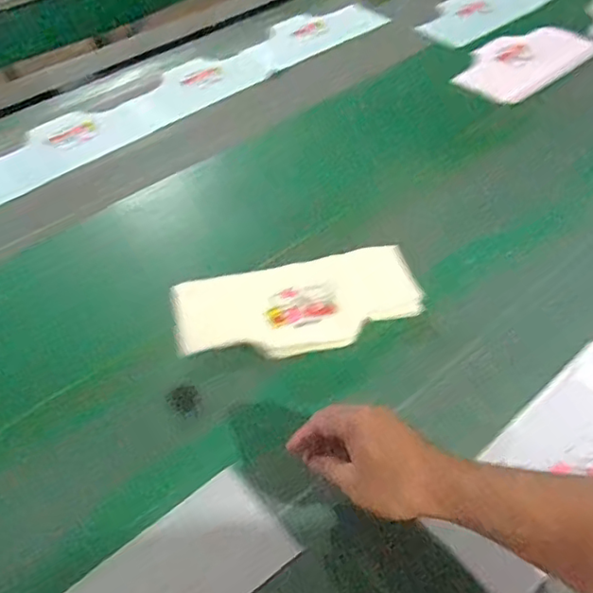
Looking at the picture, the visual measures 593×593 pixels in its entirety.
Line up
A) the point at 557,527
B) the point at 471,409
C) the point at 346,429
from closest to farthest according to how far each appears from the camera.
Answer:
the point at 557,527 < the point at 346,429 < the point at 471,409

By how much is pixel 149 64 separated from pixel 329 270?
769 mm

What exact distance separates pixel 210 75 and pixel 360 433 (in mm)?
903

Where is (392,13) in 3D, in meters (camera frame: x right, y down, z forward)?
(0.218, -0.639, 1.333)

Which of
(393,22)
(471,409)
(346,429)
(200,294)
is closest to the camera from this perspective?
(346,429)

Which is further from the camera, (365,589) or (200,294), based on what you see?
(200,294)

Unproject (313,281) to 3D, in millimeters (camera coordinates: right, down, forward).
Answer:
(21, -19, 737)

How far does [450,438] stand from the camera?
654 millimetres

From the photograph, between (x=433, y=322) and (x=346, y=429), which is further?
(x=433, y=322)

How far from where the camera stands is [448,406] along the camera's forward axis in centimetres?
66.1

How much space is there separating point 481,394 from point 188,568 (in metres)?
0.359

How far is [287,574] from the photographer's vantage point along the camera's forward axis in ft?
1.731

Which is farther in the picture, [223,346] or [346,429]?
[223,346]

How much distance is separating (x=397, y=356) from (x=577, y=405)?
19.4 cm

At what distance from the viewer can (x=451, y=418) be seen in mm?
658

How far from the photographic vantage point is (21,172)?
0.981 metres

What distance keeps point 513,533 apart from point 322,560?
18.8 centimetres

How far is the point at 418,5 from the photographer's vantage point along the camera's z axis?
1.344m

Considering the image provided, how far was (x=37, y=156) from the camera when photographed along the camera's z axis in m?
1.010

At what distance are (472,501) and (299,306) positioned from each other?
1.105 ft

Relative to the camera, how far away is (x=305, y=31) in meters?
1.225

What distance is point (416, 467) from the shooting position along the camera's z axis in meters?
0.446

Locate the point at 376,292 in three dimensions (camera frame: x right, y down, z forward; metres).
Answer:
(0.099, -0.005, 0.725)
